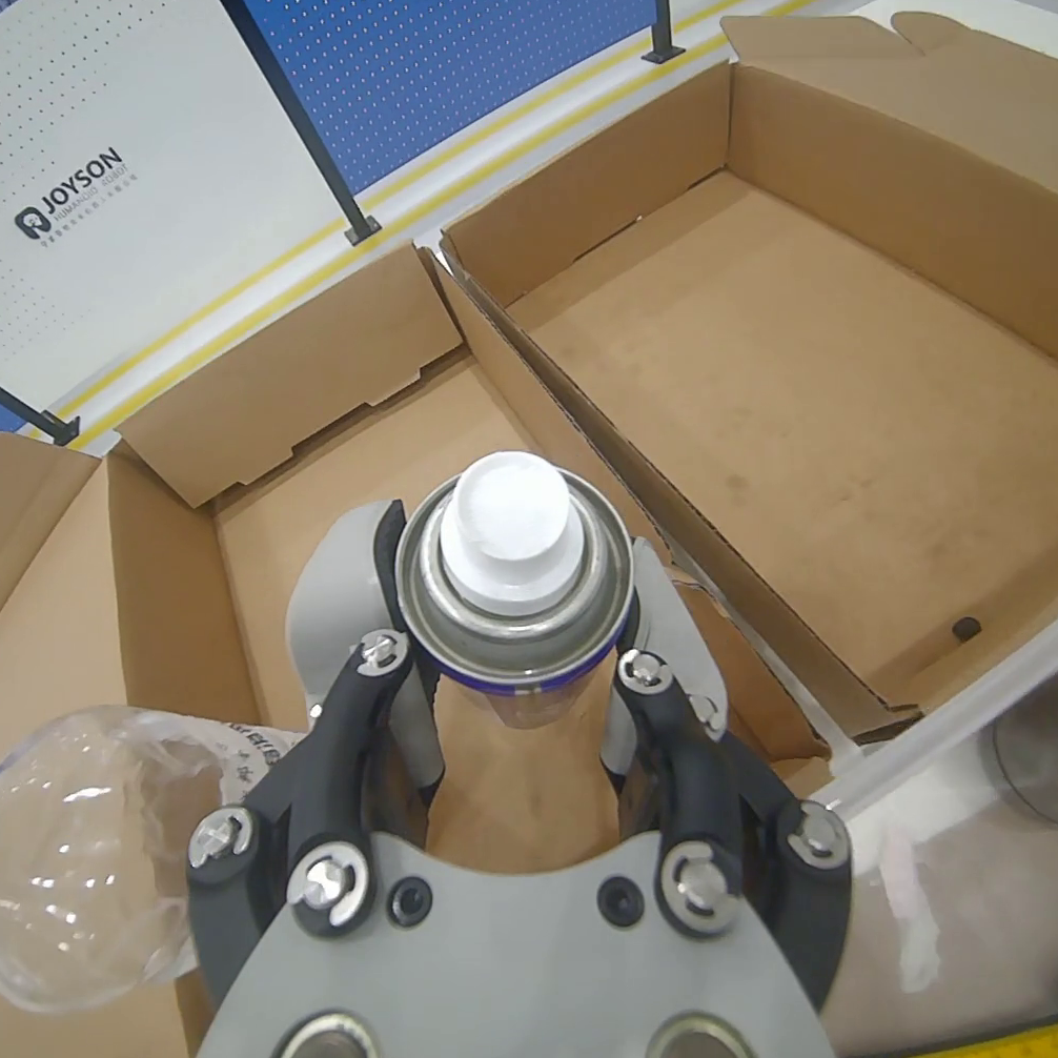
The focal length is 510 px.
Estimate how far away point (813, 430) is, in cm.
24.3
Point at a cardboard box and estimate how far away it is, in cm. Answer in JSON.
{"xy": [863, 302], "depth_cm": 26.4}
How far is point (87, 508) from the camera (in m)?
0.28
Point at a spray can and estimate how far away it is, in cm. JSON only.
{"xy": [512, 568], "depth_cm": 8.6}
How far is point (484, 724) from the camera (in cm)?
22.8
